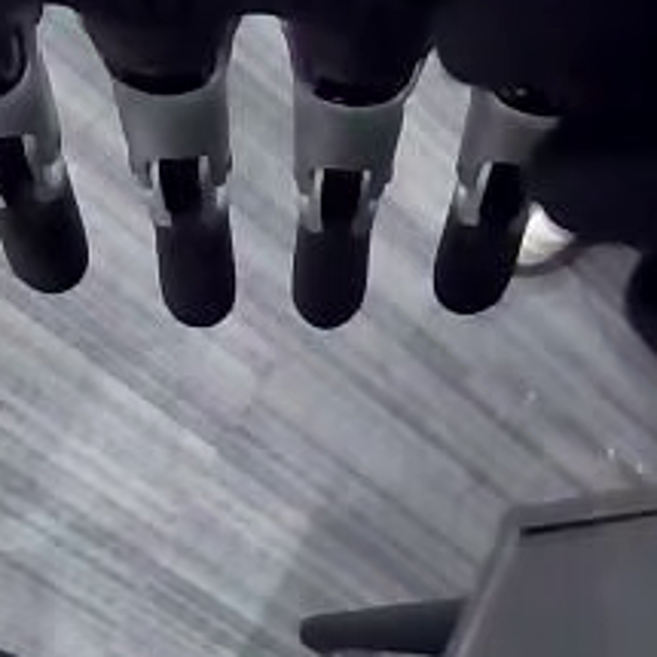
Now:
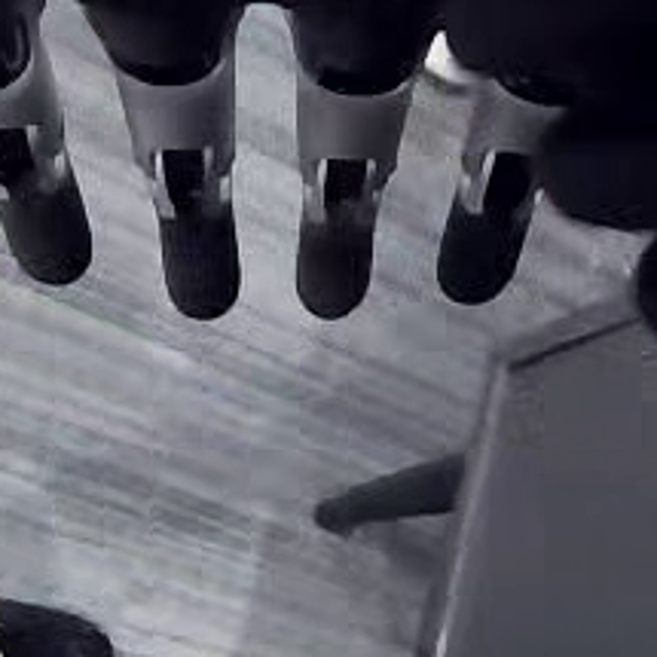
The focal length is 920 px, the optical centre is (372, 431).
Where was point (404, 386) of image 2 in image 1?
[412, 518]
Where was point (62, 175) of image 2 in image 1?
on the gripper
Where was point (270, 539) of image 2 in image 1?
[252, 642]
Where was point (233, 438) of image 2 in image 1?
[239, 533]
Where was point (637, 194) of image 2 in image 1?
on the gripper
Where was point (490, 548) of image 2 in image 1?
out of view
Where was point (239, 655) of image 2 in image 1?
out of view
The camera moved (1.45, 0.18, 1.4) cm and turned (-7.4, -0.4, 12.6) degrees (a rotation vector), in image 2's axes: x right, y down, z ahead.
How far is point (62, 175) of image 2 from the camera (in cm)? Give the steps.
Same point in image 1: it moves with the camera, so can't triangulate
Estimated depth ≈ 14.7 cm
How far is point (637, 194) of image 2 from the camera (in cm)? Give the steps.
Same point in image 1: it moves with the camera, so can't triangulate
Estimated depth ≈ 6.0 cm
